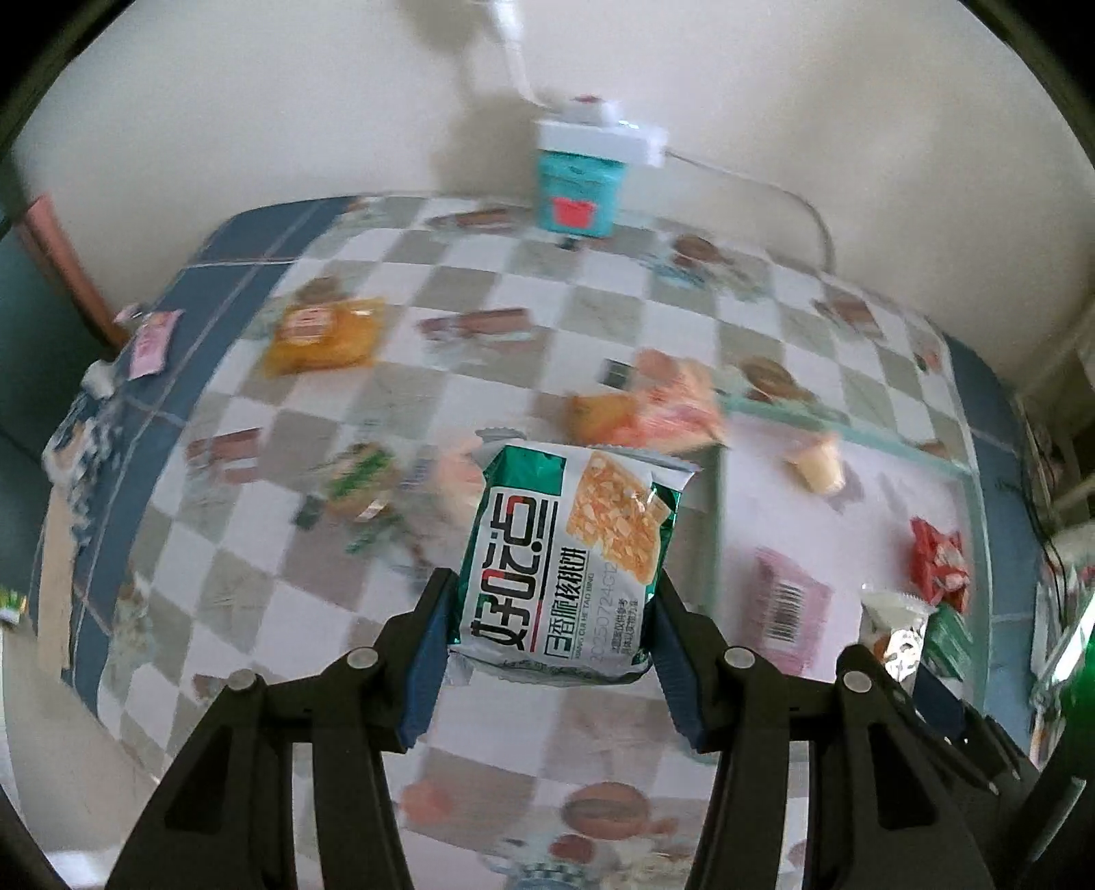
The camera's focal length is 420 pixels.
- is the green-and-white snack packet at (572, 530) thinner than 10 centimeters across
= yes
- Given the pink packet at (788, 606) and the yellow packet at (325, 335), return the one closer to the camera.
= pink packet
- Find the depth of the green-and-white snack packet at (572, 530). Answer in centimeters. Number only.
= 10.6
